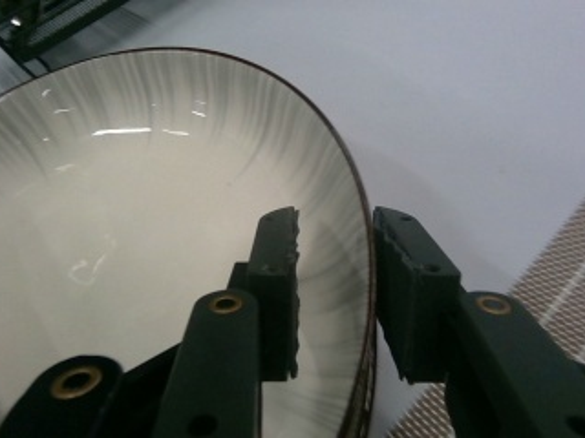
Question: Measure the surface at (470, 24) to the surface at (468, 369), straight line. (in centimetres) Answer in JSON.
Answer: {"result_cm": 21.3}

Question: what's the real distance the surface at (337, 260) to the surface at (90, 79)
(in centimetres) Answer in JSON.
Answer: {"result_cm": 14.5}

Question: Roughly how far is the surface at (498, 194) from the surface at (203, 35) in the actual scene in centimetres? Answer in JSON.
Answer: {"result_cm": 21.6}

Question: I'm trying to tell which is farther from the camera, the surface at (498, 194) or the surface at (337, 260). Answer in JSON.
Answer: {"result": "surface at (498, 194)"}

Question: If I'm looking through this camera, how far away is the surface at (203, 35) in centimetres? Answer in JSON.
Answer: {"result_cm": 26.8}

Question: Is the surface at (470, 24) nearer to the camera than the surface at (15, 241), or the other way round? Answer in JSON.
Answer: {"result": "surface at (15, 241)"}

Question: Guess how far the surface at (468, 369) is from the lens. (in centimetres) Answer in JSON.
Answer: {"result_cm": 6.5}

